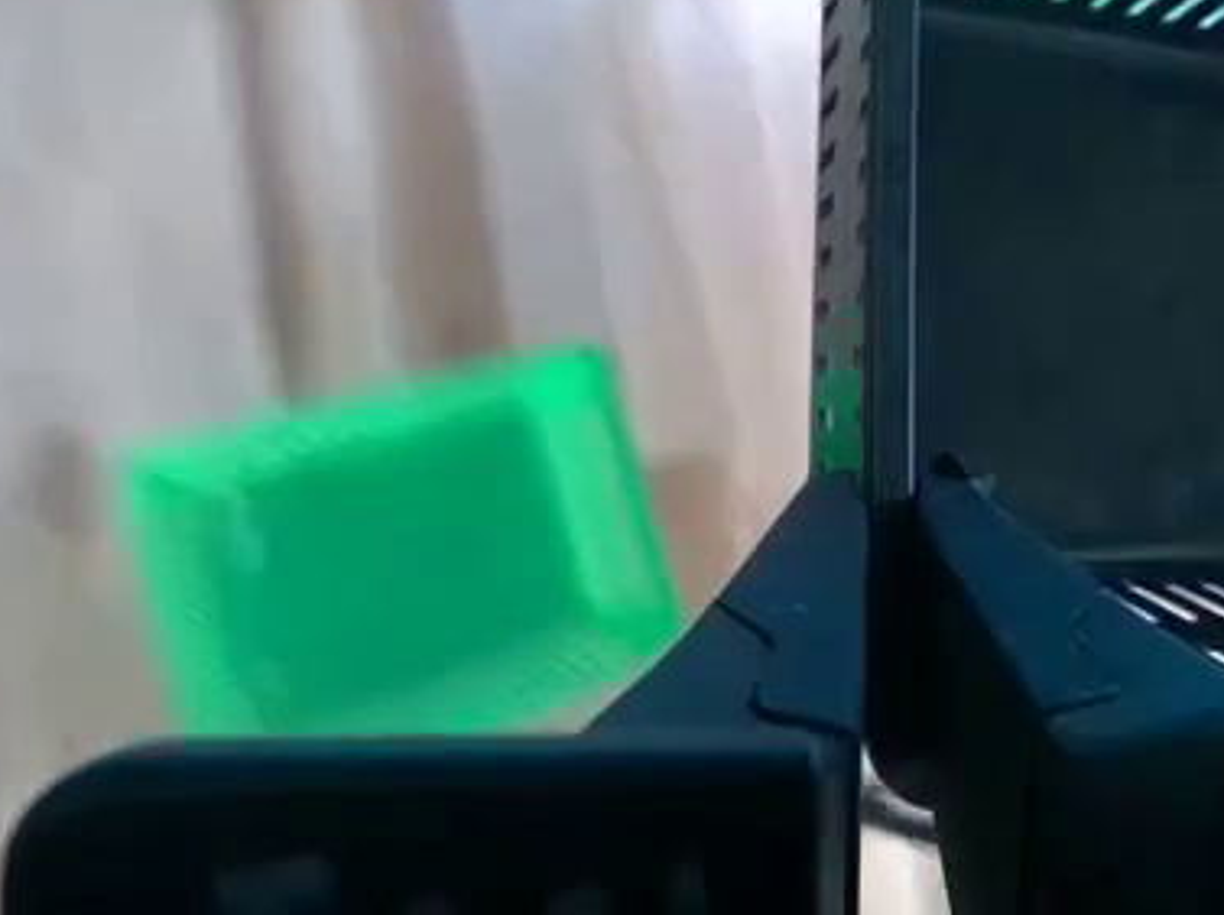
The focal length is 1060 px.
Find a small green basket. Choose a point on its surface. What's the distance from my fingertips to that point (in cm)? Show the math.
Where the fingertips would meet: at (875, 515), depth ≈ 10.9 cm
Small green basket: at (407, 569), depth ≈ 38.0 cm
Ahead = object depth − fingertip depth = 38.0 − 10.9 = 27.1 cm
Right of the fingertips ≈ -14.2 cm
Down from the fingertips ≈ 6.6 cm
Total distance = √(ahead² + right² + down²) = √(27.1² + (-14.2)² + 6.6²) = 31.3 cm
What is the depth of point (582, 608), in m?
0.403
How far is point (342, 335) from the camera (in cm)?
38.7
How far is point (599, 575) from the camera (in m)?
0.399
